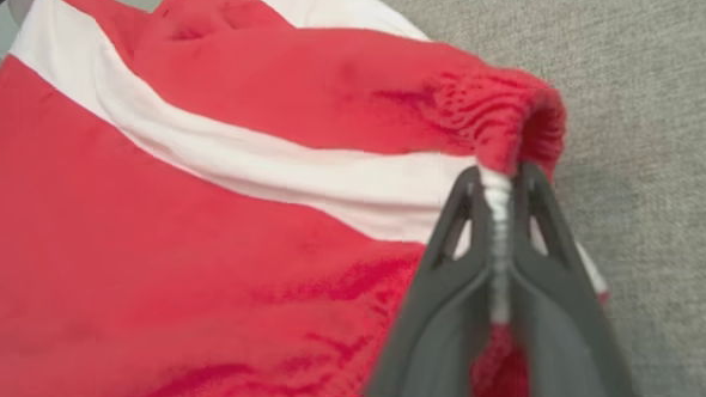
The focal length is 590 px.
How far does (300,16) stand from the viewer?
21.2 cm

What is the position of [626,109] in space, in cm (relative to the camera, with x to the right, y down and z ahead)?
(5.9, -1.9, 11.9)

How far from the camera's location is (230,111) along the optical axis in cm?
18.6

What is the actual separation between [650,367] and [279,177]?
0.100m

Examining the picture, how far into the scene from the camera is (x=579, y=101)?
128 mm

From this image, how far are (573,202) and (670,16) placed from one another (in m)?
0.051

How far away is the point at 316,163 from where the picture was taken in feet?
0.504

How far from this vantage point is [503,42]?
0.152 m

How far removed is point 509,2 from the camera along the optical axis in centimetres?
15.9

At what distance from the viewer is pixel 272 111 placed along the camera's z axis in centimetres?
17.3

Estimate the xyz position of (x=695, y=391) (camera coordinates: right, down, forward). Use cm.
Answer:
(5.5, 3.2, 8.9)

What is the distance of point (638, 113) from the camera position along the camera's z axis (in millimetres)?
116

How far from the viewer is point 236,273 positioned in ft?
0.520

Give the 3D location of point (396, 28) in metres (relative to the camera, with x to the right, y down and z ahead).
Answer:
(0.014, -0.053, 0.181)

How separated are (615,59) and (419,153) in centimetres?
5.1

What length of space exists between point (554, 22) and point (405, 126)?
5.0 centimetres
